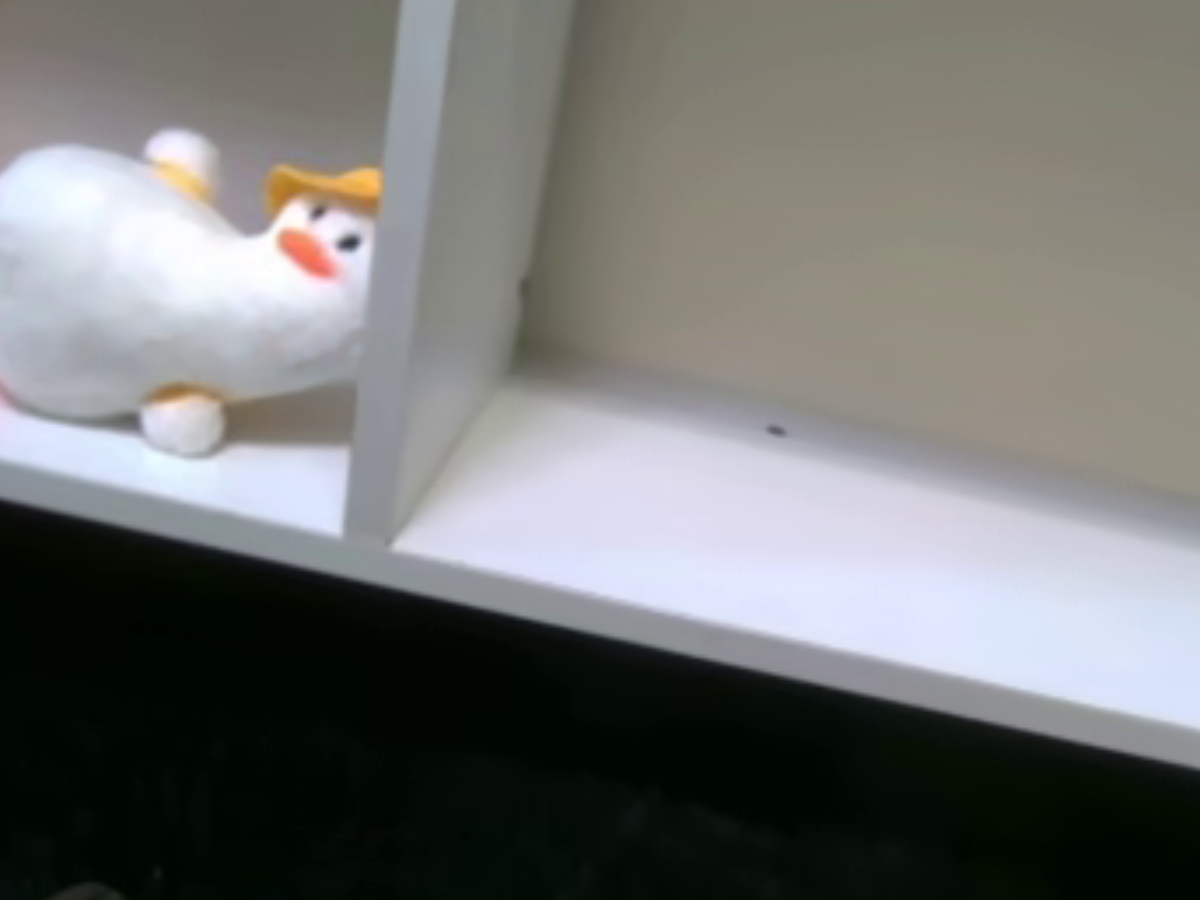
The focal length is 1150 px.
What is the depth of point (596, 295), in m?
0.468
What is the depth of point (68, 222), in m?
0.303
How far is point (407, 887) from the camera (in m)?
0.324
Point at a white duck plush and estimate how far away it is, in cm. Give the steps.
Position in the image: (145, 313)
Opposite edges: (44, 413), (97, 152)
Size in the image = sqrt((97 - 44)^2 + (413 - 152)^2) = 266 px
Physical size: about 7.4 cm
Distance = focal length * physical size / size in the image = 1150 * 7.4 / 266 = 32.0 cm
